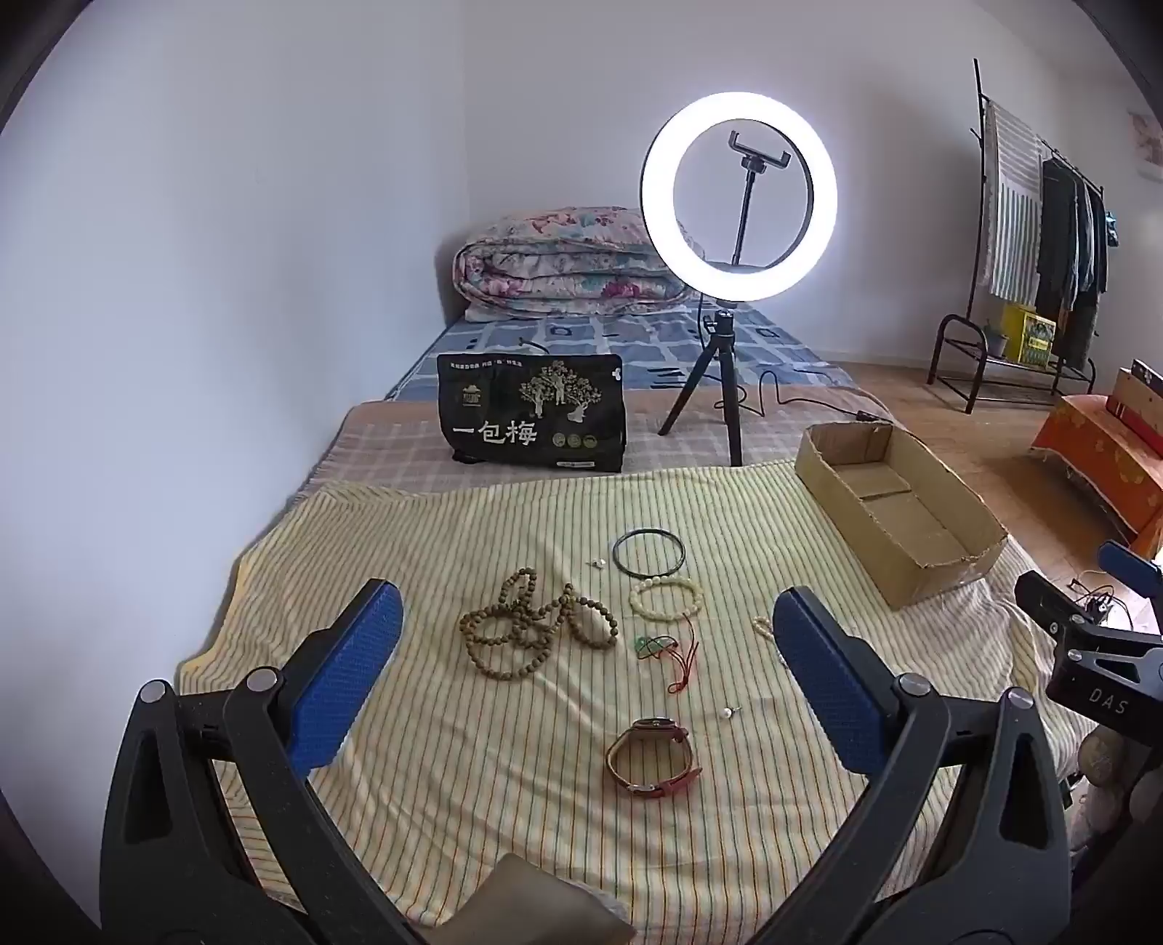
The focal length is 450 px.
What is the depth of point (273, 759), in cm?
4.4
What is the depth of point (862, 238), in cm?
155.8
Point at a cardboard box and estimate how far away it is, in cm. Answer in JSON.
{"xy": [918, 529], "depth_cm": 41.5}
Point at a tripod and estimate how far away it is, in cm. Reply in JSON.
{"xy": [720, 346], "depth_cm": 53.9}
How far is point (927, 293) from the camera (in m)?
1.648
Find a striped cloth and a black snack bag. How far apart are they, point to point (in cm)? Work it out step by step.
Striped cloth: at (458, 769), depth ~ 25.0 cm
Black snack bag: at (506, 408), depth ~ 54.9 cm
Gap in the image plane ~ 28.0 cm
Depth gap = 54.9 - 25.0 = 29.9 cm
Total distance = sqrt(gap in the image plane**2 + depth gap**2) = sqrt(28.0**2 + 29.9**2) = 41.0 cm
